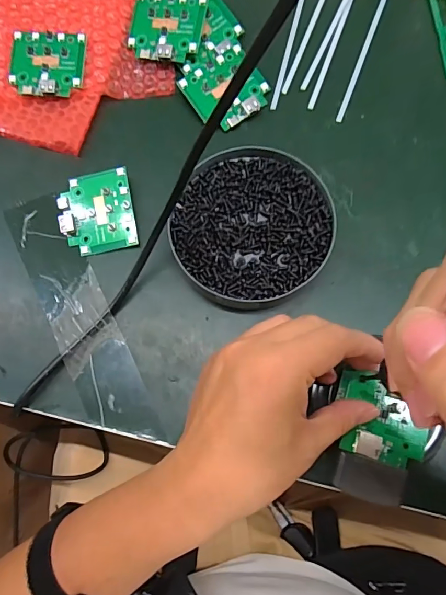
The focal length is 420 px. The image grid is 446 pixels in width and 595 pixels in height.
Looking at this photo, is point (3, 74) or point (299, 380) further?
point (3, 74)

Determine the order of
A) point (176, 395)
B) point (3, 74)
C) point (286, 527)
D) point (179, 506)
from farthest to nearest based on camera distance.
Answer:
point (286, 527) > point (3, 74) > point (176, 395) > point (179, 506)

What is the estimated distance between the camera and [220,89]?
0.34 meters

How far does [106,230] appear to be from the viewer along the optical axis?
313mm

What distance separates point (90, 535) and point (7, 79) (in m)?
0.34

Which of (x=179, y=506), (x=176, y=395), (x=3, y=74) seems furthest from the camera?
(x=3, y=74)

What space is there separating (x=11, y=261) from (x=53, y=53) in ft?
0.55

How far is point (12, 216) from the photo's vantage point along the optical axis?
0.32m

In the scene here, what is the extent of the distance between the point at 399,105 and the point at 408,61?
0.04 m

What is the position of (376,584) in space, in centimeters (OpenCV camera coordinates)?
(14.6, 27.4, 38.4)

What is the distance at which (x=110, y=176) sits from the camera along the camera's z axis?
0.32 metres

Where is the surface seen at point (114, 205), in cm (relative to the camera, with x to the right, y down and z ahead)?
(-8.2, -6.7, 31.5)

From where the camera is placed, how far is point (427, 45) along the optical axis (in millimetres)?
369

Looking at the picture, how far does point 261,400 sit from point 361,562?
0.32m

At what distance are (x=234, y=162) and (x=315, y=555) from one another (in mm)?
386

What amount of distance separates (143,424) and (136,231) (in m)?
0.14

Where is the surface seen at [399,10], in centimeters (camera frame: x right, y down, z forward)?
(14.2, -23.1, 37.9)

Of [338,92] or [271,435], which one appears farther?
[338,92]

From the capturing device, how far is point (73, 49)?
34.5 cm

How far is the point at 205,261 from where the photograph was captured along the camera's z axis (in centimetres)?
29.1

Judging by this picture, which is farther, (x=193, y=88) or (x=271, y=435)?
(x=193, y=88)

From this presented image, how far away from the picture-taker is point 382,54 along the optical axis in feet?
1.20

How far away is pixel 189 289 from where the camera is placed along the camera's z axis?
0.31 m
